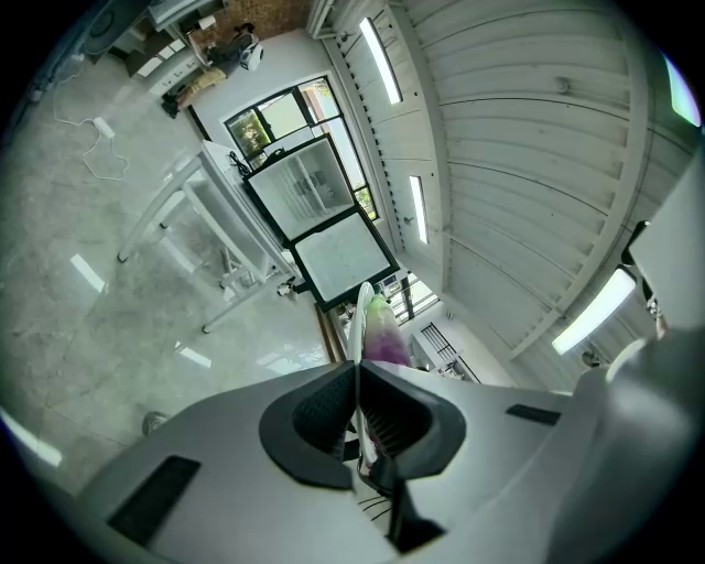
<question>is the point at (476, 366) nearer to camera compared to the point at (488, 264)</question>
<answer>No.</answer>
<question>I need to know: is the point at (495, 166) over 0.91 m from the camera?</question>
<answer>Yes.</answer>
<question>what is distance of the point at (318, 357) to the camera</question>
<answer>~2.4 m.</answer>
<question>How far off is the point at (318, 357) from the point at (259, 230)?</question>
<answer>~2.3 m.</answer>
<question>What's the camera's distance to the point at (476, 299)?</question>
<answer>~2.8 m.</answer>
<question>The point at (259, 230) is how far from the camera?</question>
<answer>~0.7 m.</answer>
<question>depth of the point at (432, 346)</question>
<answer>~3.7 m.</answer>
